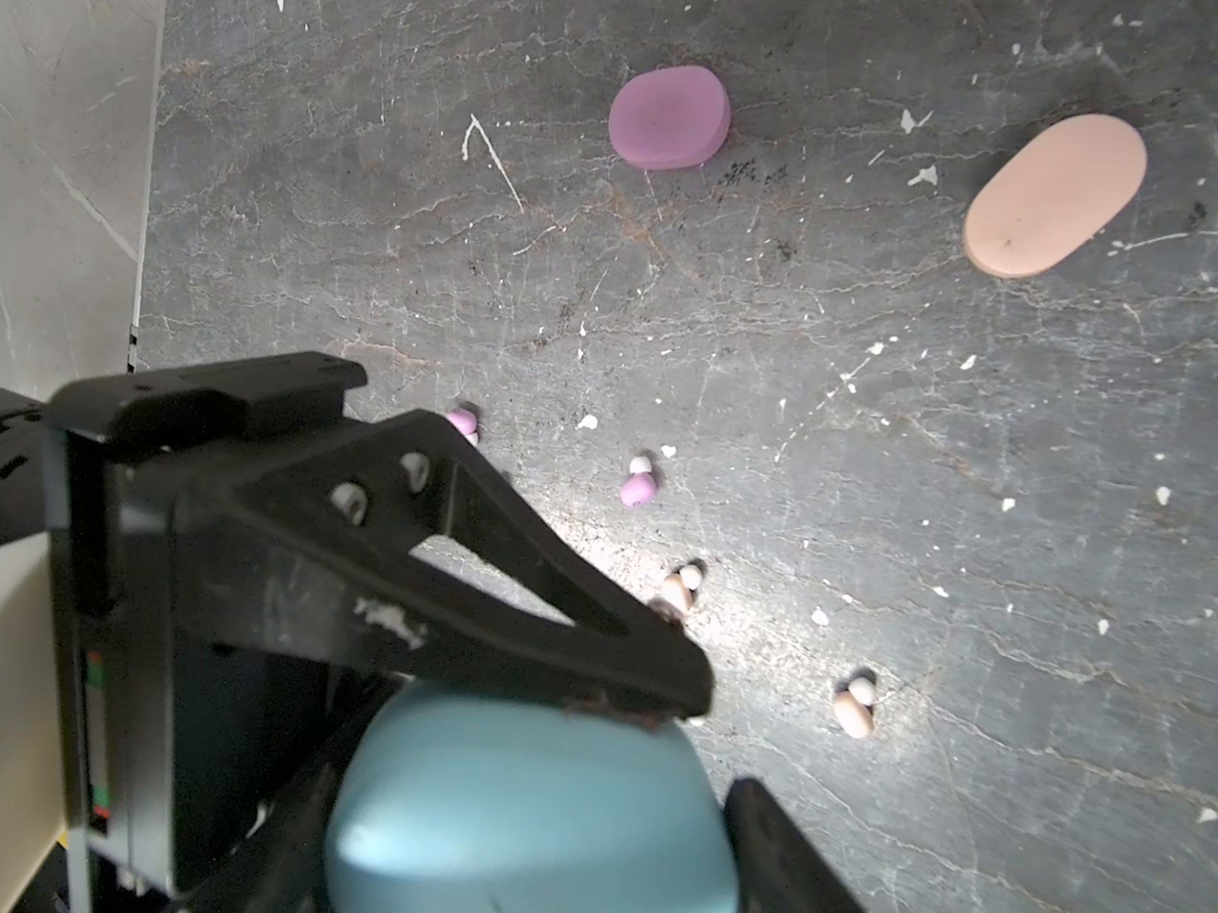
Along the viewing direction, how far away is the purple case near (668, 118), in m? Its depth is about 0.305 m.
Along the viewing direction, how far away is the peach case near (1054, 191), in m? Its depth is about 0.238 m.
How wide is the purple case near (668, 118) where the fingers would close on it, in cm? 6.2 cm, roughly.
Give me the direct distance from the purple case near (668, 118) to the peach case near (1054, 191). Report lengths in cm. 16.3 cm or so.
